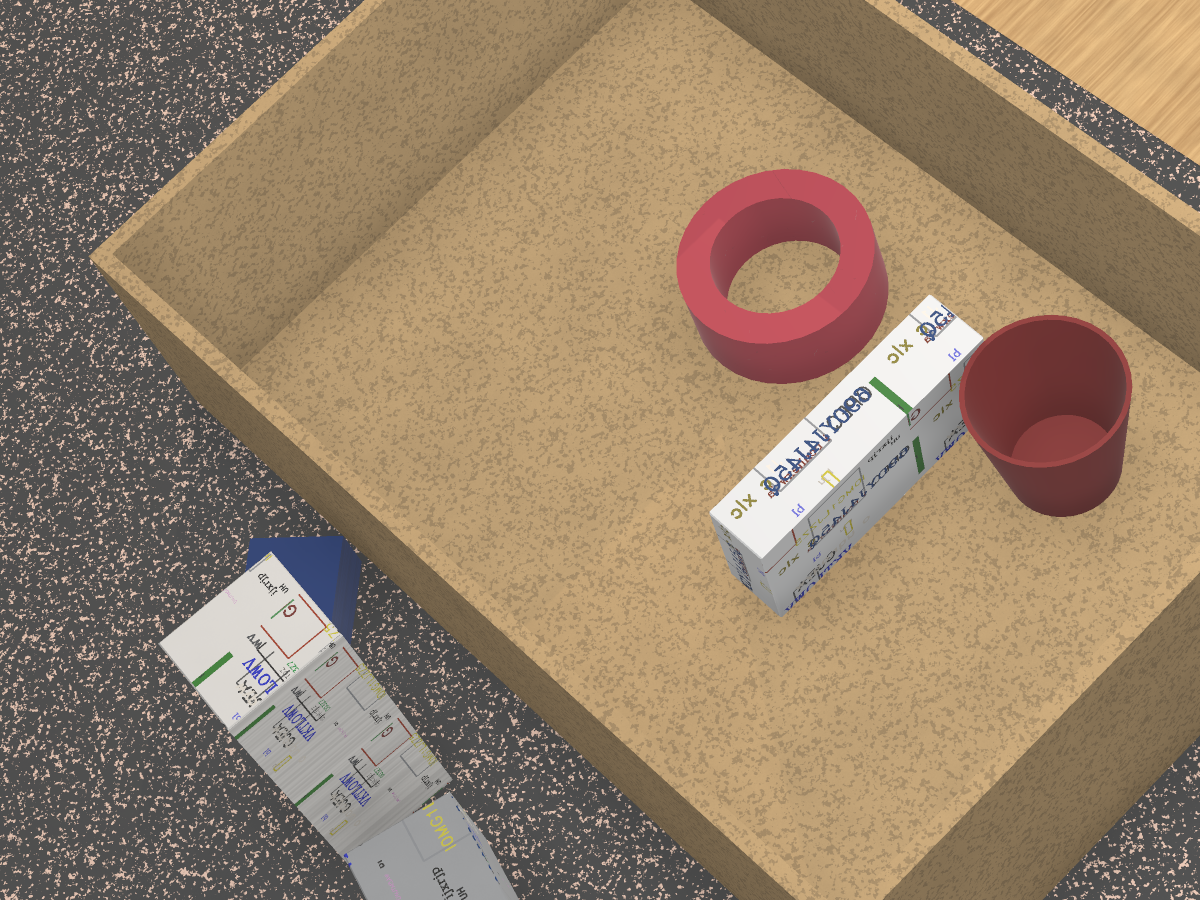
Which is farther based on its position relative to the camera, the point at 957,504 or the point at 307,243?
the point at 307,243

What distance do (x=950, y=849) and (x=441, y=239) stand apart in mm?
586

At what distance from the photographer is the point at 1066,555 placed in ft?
5.764

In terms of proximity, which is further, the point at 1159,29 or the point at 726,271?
the point at 1159,29

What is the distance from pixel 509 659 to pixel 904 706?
21.9cm

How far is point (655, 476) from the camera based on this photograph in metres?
1.842

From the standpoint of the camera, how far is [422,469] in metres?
1.882

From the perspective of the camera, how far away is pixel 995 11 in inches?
112.35

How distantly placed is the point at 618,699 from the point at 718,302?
23.4 centimetres

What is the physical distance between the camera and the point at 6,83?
2097 mm

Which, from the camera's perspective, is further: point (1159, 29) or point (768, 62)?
point (1159, 29)

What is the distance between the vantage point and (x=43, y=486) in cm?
194.5

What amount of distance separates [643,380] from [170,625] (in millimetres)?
311

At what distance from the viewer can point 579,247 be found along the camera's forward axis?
1.926 m

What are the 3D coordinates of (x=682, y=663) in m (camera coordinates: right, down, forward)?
(0.046, 0.118, 1.783)

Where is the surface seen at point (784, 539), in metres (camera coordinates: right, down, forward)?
(0.098, 0.047, 1.704)

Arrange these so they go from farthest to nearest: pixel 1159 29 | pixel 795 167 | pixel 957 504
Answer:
pixel 1159 29 → pixel 795 167 → pixel 957 504

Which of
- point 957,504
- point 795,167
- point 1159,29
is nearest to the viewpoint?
point 957,504

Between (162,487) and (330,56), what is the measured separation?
0.285 m

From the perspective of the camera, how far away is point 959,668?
5.714 ft

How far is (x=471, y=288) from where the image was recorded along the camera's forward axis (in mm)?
1932

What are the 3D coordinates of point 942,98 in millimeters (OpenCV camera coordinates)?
(189, -194, 1776)

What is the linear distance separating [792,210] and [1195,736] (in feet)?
1.284
